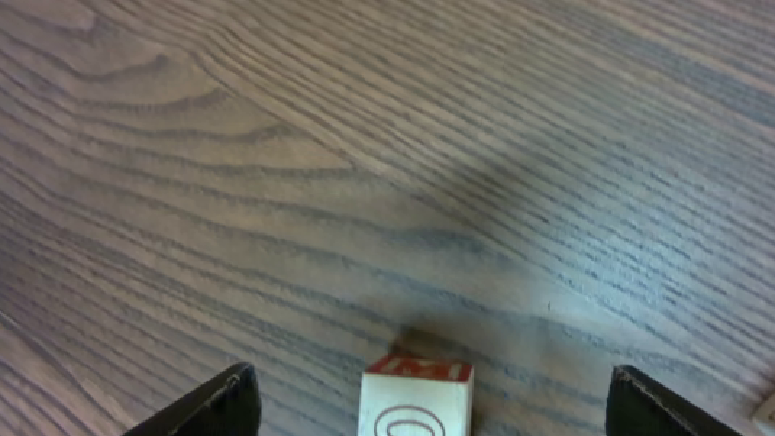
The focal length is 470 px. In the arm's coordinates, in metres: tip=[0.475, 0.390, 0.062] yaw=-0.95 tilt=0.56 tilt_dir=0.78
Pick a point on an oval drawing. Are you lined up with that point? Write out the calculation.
Oval drawing: at (407, 428)
Where the gripper would land: (450, 345)
Error right in the image ≈ -0.010 m
Error up in the image ≈ -0.017 m
Image right, in the arm's axes = (cos(yaw), sin(yaw)) = (cos(-0.95), sin(-0.95)) = (0.582, -0.813)
Image up, in the arm's axes = (-sin(yaw), cos(yaw)) = (0.813, 0.582)
Move = error right · image right + error up · image up = -0.010 · (0.582, -0.813) + (-0.017) · (0.813, 0.582) = (-0.020, -0.002) m
Goal = tip + move = (0.475, 0.390) + (-0.020, -0.002) = (0.455, 0.388) m
Length of the move = √((-0.020)² + (-0.002)²) = 0.02010 m
Lined up (within 0.02 m)? 0.02010 ≥ 0.02, so no
